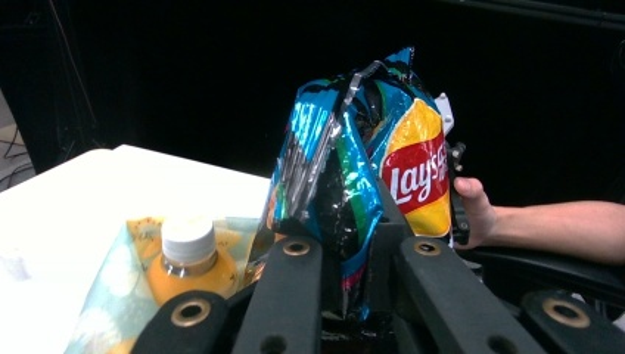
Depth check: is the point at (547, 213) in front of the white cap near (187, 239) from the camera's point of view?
no
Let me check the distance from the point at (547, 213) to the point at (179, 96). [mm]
1291 millimeters
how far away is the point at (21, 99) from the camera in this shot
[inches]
44.2 inches
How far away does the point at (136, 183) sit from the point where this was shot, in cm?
49.9 centimeters
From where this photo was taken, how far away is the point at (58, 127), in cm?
126.8 centimeters
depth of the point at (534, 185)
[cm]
118.5 centimeters
